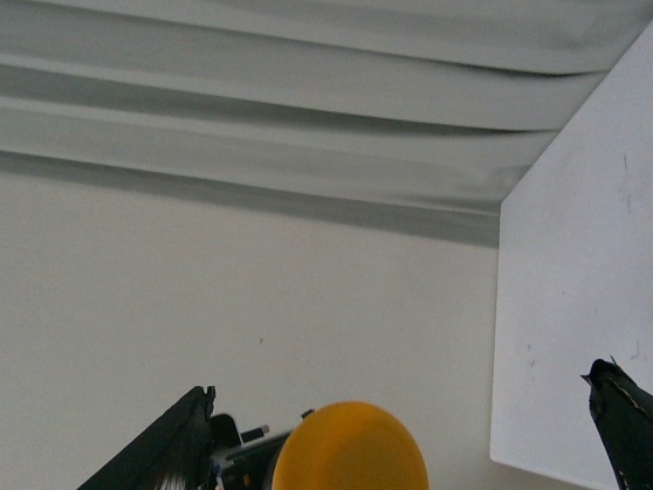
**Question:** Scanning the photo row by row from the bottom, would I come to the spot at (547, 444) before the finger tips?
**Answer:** Yes.

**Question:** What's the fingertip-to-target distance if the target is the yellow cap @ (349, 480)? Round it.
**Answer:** Approximately 2 cm.

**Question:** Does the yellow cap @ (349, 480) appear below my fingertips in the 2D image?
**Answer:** Yes.

